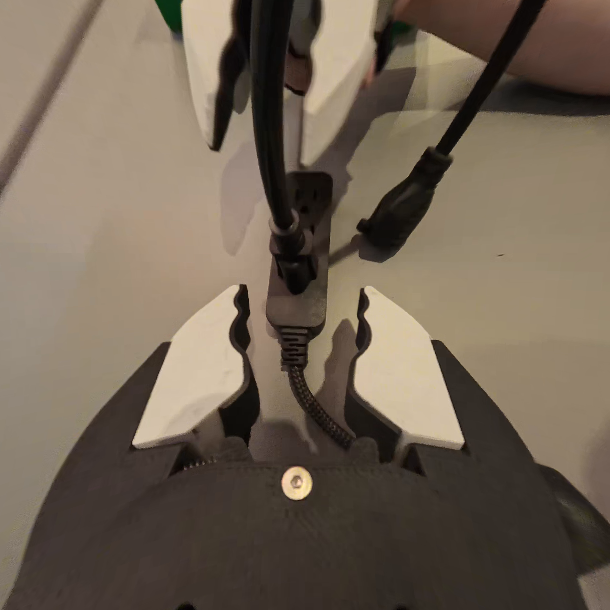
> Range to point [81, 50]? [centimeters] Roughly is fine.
28 centimeters.
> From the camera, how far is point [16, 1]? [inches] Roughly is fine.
12 inches.
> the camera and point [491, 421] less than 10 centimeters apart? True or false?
True.
